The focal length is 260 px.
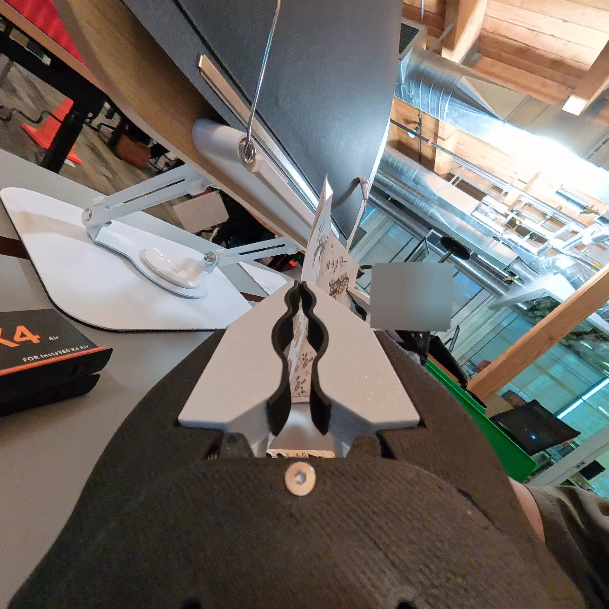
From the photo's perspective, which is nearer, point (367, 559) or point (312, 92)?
point (367, 559)

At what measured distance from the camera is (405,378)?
0.249ft

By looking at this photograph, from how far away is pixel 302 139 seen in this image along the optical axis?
181 mm

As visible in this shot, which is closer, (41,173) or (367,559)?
(367,559)

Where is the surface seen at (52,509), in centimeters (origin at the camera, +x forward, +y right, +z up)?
(9.0, -8.9, -7.3)

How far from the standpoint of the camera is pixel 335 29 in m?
0.179

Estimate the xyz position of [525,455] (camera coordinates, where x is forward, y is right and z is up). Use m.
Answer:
(0.412, 0.357, -0.244)

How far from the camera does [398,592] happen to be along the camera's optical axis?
3.8 centimetres

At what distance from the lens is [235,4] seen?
11.0 centimetres

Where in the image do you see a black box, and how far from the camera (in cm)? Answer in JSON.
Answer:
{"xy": [39, 356], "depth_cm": 10.3}

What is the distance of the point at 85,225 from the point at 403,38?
11.183 feet

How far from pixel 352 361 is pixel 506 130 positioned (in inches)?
121.81

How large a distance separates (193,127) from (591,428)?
737.7 centimetres

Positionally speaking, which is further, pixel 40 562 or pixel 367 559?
pixel 40 562

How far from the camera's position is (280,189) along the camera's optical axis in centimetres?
15.6

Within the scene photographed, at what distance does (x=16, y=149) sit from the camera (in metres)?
1.727

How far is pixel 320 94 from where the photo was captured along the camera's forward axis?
0.184 meters

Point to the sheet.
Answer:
(324, 230)

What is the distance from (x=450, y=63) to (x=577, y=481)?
540.1 cm
